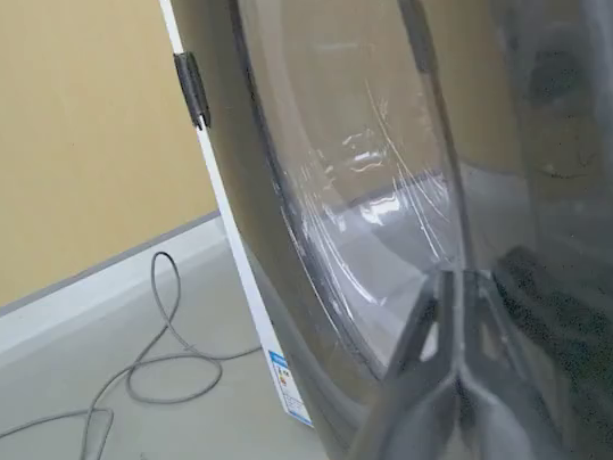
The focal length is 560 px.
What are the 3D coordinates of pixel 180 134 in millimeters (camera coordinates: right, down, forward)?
(-244, -189, 1223)

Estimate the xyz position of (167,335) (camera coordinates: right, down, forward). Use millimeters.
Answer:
(-237, 187, 1062)

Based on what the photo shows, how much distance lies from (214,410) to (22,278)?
465 millimetres

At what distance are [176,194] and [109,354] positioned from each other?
36.0 centimetres

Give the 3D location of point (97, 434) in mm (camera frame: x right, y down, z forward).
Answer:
(-292, 293, 872)

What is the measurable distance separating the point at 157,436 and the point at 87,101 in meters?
0.595

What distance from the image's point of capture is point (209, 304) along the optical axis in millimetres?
1124

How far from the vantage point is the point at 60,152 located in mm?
1089

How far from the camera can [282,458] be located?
740 millimetres

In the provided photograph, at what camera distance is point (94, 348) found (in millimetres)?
1076

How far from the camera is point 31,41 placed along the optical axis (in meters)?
1.014

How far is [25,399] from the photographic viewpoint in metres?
0.989

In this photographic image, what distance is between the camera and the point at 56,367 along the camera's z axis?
3.450 ft

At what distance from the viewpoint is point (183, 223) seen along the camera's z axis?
1280 millimetres

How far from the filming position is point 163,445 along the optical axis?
819mm

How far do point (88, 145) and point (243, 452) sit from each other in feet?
2.088
